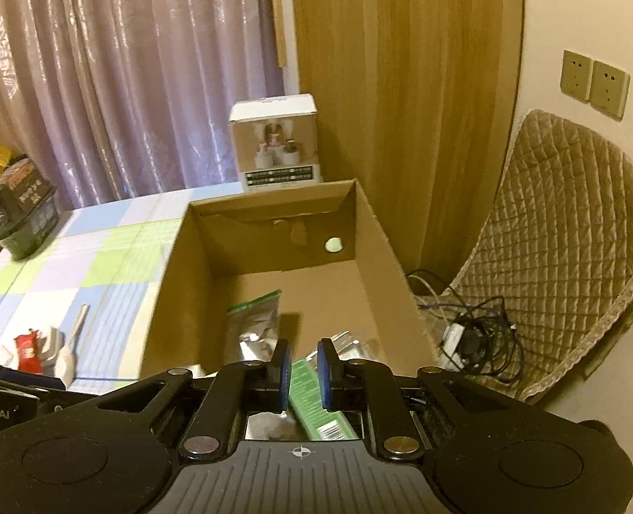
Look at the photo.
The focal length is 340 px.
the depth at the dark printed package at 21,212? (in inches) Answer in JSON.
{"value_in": 20}
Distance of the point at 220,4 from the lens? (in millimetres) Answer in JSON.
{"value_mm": 1061}
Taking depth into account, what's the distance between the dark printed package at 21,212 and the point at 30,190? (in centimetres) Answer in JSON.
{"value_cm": 6}
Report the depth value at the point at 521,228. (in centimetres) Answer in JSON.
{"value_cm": 62}
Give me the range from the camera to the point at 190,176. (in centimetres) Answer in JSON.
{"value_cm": 157}
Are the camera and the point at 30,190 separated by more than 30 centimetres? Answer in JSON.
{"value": true}
